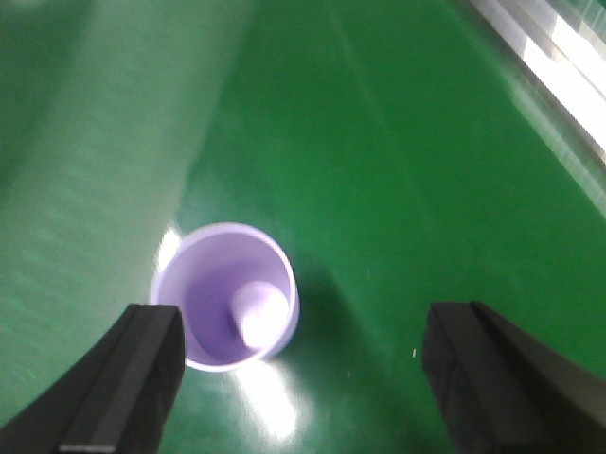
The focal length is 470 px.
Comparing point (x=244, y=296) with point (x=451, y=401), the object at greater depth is point (x=244, y=296).
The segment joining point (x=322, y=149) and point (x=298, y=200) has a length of 4.9 cm.
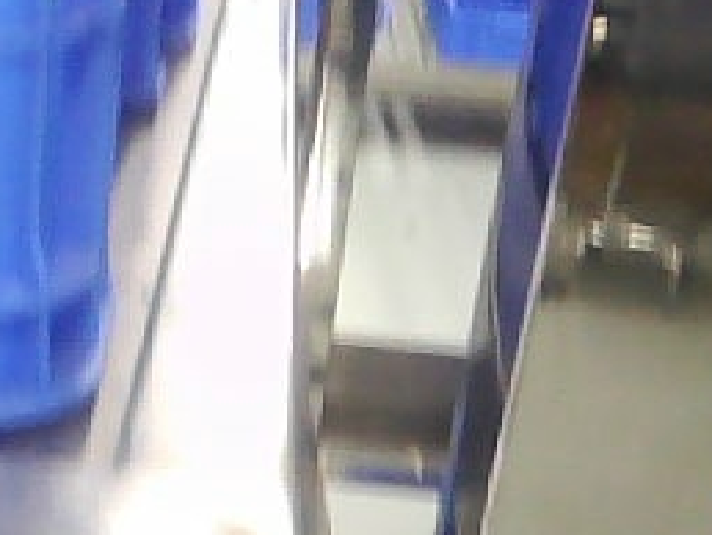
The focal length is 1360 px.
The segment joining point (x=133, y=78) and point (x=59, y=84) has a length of 20.5 cm.
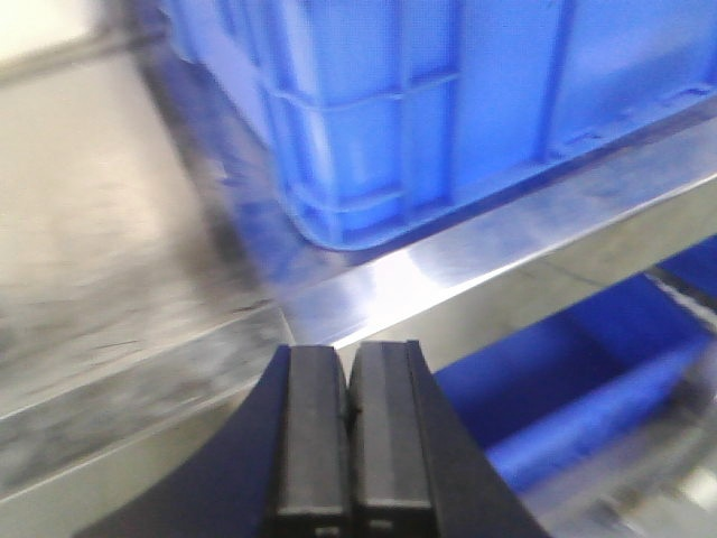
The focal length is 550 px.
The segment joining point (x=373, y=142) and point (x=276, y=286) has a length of 8.9 cm.
